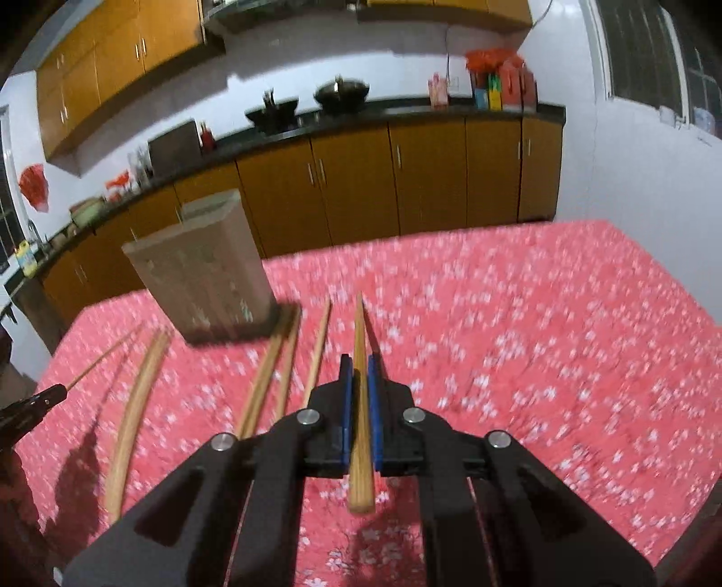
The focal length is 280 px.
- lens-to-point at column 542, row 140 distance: 4 ft
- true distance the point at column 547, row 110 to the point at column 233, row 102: 7 ft
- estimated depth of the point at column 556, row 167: 4 ft
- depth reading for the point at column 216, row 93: 4 ft
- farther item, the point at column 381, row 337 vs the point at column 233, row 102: the point at column 233, row 102
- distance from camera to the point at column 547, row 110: 4 ft
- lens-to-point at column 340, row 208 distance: 5 ft
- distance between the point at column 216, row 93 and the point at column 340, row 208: 4 ft
